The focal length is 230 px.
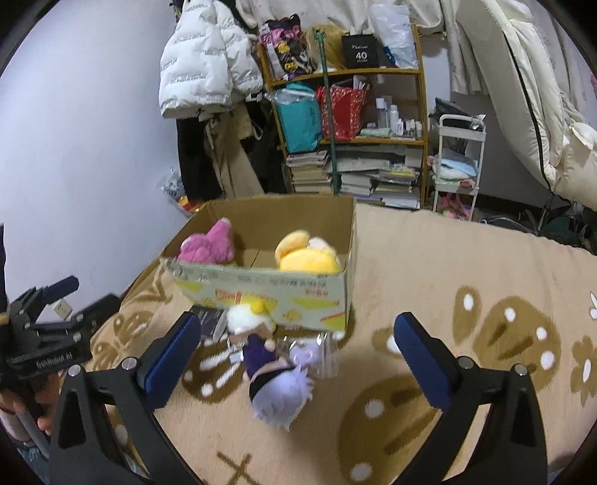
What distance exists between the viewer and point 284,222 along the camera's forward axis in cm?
35.8

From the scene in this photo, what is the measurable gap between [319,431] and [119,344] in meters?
0.38

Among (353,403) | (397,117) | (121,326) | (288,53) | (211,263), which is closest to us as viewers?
(353,403)

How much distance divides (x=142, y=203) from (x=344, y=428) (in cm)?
127.5

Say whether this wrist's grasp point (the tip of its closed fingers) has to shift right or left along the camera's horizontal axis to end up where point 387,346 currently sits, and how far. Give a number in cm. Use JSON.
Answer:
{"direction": "right", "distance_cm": 10.8}

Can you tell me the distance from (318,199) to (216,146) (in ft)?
2.93

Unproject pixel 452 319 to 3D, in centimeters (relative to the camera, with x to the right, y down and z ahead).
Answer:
(20.6, 9.5, 24.5)

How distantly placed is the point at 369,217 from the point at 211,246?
31.6cm

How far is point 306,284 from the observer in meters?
0.22

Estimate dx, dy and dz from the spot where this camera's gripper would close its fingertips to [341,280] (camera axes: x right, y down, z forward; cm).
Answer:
(3.9, -0.7, 7.5)

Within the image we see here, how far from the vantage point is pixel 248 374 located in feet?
0.76

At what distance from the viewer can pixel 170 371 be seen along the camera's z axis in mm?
69

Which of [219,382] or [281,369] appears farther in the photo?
[219,382]

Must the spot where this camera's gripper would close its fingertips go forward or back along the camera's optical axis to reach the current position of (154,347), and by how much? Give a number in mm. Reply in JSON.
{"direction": "back", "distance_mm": 59}

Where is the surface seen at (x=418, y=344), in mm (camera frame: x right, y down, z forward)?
(49, 39, 77)

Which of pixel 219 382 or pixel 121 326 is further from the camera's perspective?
pixel 121 326

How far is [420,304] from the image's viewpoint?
27.7cm

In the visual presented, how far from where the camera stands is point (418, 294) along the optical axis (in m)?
0.29

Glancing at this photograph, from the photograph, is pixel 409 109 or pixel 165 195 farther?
pixel 165 195

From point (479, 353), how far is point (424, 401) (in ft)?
0.31

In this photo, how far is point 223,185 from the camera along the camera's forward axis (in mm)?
1128

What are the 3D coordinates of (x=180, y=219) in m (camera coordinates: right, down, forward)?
(-0.701, -0.168, 1.250)

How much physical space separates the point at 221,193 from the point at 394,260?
1.00m

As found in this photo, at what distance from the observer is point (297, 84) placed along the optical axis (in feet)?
2.75

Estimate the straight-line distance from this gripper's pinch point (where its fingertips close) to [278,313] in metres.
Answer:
0.15

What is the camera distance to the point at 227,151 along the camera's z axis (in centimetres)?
103.7

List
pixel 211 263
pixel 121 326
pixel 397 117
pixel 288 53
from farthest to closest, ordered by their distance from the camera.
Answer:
pixel 397 117 → pixel 288 53 → pixel 121 326 → pixel 211 263
